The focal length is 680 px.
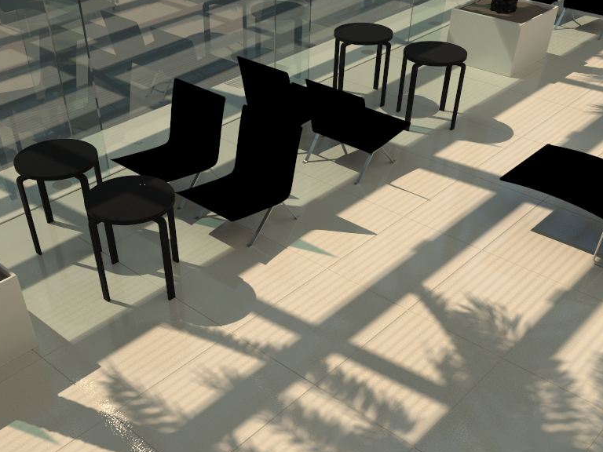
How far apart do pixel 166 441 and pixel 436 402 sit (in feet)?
6.00

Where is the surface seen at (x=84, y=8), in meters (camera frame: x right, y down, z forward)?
(-1.90, -1.87, 6.34)

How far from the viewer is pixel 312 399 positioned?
4543 millimetres

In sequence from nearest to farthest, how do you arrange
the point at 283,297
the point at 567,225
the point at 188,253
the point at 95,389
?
the point at 95,389 < the point at 283,297 < the point at 188,253 < the point at 567,225

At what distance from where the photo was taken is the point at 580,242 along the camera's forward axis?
6281mm

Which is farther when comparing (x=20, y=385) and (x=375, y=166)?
(x=375, y=166)

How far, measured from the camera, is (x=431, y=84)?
9.34m

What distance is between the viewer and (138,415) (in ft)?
14.3

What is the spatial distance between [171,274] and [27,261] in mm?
1432

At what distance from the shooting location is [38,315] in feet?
17.1

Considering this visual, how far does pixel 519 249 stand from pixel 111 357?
361 centimetres

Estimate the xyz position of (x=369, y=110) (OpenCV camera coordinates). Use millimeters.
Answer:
(717, -1203, 7733)

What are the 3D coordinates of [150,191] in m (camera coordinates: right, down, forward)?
(-1.15, -0.26, 5.31)

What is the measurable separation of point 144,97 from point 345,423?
423cm

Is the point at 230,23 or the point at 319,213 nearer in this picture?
the point at 319,213

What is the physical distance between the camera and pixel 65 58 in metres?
6.16

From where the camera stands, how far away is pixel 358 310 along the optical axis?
212 inches

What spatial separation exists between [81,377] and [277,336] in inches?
57.5

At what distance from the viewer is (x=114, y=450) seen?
4.10 metres

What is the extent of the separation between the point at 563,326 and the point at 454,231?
1439 millimetres

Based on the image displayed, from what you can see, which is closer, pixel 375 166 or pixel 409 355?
pixel 409 355

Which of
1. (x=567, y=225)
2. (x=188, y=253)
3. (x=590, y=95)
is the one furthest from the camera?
(x=590, y=95)

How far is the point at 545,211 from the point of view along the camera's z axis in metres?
6.72
